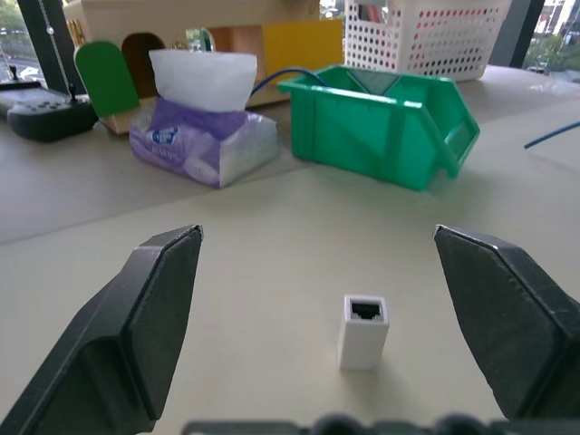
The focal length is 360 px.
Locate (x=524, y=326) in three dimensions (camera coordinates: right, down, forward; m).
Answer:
(0.045, 0.021, 0.067)

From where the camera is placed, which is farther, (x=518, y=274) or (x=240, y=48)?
(x=240, y=48)

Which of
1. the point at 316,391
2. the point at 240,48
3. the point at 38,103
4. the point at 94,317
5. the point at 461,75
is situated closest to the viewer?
the point at 94,317

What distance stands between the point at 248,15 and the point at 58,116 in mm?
253

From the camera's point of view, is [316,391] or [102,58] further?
[102,58]

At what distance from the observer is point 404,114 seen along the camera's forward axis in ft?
0.958

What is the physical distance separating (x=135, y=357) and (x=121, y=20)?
41.2 centimetres

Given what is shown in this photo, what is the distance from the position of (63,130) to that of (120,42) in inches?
4.92

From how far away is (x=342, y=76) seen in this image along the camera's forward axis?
1.341 ft

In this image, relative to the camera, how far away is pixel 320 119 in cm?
34.2

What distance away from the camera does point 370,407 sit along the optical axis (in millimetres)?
164

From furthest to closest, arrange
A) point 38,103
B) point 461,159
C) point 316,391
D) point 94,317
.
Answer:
point 38,103 > point 461,159 > point 316,391 > point 94,317

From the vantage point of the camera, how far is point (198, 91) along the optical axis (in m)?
0.357

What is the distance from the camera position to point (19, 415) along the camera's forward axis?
52 millimetres

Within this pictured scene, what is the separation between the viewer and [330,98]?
323 mm

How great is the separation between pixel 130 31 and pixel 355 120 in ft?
0.853

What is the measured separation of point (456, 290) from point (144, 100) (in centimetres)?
40.5

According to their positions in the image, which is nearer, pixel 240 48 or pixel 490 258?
pixel 490 258

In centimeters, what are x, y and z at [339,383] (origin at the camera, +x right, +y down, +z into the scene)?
(2.4, 8.1, 17.4)

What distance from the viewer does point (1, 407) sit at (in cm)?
16.4

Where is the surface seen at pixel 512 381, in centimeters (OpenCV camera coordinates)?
(4.4, 3.3, 7.0)

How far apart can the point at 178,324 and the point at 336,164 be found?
0.298 meters

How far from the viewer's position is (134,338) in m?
0.062
